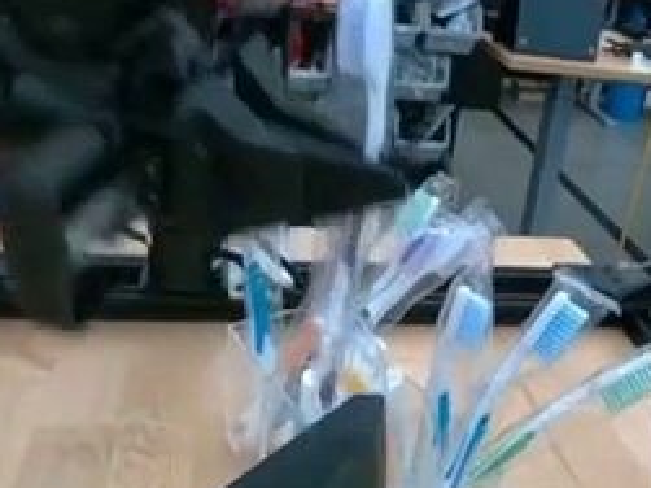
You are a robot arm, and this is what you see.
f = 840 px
Please report how much more distance separates the camera from the surface at (540, 40) than from the surface at (125, 1). (Unit: inches) Format: JSON
Answer:
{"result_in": 74.6}
In the actual world, the surface at (634, 35) is how far from the surface at (37, 180)? (Unit: inches) Format: JSON
Answer:
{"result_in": 105.7}
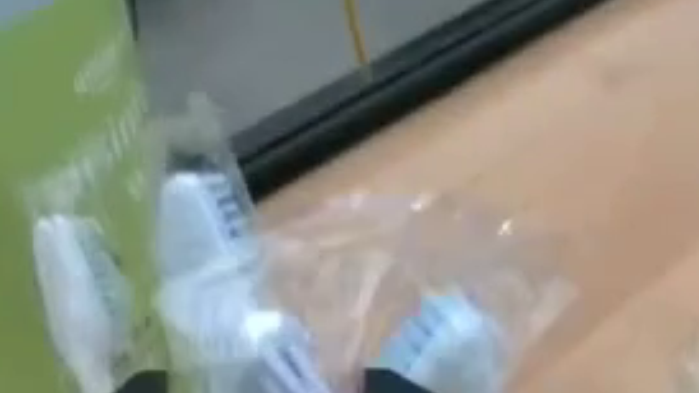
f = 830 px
Please report how much more distance separates the camera from the surface at (626, 105) than from the surface at (47, 16). (Unit: inches) Format: JSON
Answer:
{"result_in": 10.6}
In the actual world, the surface at (26, 259) is how far from the surface at (412, 82)? (Unit: inches) Format: JSON
Answer:
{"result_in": 11.5}
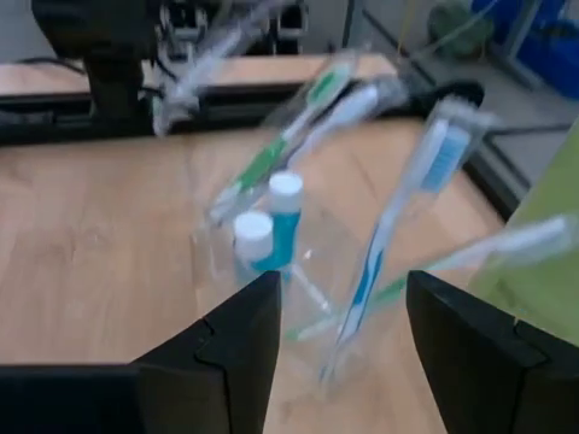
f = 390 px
Please report how much more distance separates the camera from the surface at (66, 355) than from the surface at (573, 148). (Unit: inches) Format: JSON
Answer:
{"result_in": 3.3}
In the actual world, the surface at (338, 166) is how far from the surface at (573, 148)? (Unit: inches) Format: JSON
Answer:
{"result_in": 10.2}
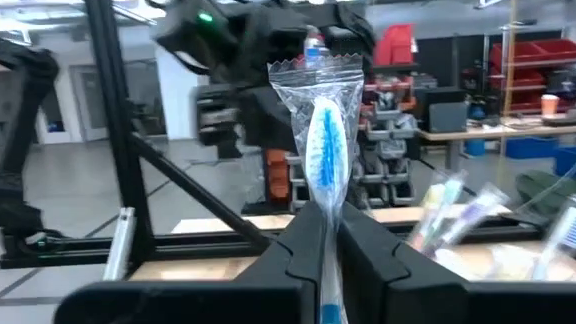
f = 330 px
Please report how much more distance separates the camera from the surface at (28, 17) than from the surface at (387, 75). (Unit: inches) Format: JSON
Answer:
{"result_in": 93.6}
In the actual world, the surface at (492, 179) is how far from the surface at (532, 192)? (Unit: inches) Format: JSON
Answer:
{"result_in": 27.1}
